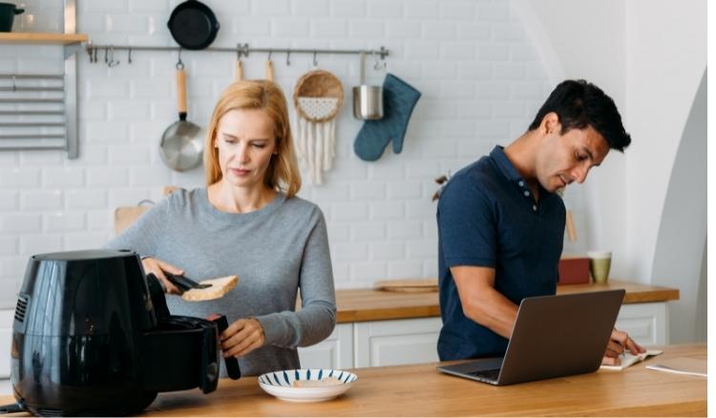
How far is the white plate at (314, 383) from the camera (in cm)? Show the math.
Opposite edges: (257, 381), (355, 381)
Actual size ≈ 22.2 cm
Size in the image = 355 - 257 = 98 px
Focal length ≈ 1050 px
Distance from the camera = focal length · actual size / size in the image = 1050 · 22.2 / 98 = 237.9 cm
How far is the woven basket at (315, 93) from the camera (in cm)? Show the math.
Opposite edges: (317, 69), (317, 123)
Actual size ≈ 24.4 cm
Size in the image = 123 - 69 = 54 px
Distance from the camera = focal length · actual size / size in the image = 1050 · 24.4 / 54 = 474.4 cm
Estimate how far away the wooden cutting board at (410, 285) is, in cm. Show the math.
Opposite edges: (374, 286), (438, 285)
Actual size ≈ 28.6 cm
Size in the image = √((438 - 374)² + (286 - 285)²) = 64 px
Distance from the camera = focal length · actual size / size in the image = 1050 · 28.6 / 64 = 469.2 cm
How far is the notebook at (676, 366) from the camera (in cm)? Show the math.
Opposite edges: (645, 366), (707, 374)
Actual size ≈ 16.8 cm
Size in the image = √((707 - 645)² + (374 - 366)²) = 63 px
Distance from the camera = focal length · actual size / size in the image = 1050 · 16.8 / 63 = 280.0 cm
